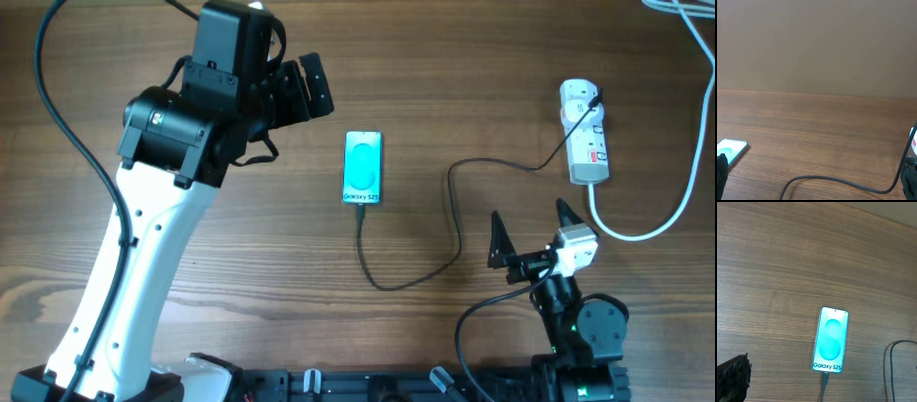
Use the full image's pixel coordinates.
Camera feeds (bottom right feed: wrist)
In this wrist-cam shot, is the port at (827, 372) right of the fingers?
No
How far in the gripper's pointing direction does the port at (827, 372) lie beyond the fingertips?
22 centimeters
